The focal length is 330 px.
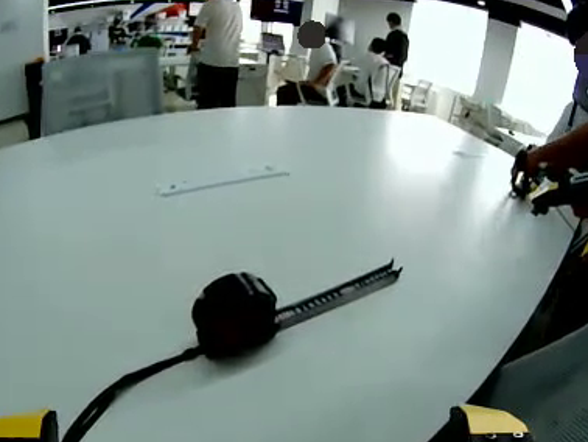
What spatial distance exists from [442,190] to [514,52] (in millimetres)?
4579

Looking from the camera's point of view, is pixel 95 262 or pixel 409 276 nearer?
pixel 95 262

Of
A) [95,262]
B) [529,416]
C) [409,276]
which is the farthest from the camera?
[409,276]

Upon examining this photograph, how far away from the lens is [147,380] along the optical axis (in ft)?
0.918

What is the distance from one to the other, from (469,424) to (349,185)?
0.634 m

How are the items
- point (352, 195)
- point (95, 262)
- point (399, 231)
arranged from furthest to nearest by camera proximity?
point (352, 195) → point (399, 231) → point (95, 262)

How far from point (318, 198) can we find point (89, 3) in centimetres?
681.2

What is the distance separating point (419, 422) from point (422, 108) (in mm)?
5026

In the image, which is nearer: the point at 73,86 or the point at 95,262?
the point at 95,262

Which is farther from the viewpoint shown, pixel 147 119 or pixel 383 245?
pixel 147 119

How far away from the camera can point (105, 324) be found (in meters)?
0.325

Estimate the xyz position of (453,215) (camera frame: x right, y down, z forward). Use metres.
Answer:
(0.348, -0.018, 0.663)

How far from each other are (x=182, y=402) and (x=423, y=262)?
41.0cm

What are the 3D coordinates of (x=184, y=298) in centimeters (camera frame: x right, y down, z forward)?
(-13.3, 9.3, 37.9)

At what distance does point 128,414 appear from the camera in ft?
0.799

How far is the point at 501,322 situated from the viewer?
40.8 centimetres

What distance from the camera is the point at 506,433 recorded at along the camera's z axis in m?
0.074

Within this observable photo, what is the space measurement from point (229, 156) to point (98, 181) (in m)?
0.302

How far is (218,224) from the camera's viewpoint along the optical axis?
515 mm

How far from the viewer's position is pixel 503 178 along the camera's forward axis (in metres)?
0.974

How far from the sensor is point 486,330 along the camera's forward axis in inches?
15.47

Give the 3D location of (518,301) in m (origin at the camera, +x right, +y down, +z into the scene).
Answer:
(0.385, 0.124, 0.455)

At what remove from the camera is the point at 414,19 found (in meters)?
4.715
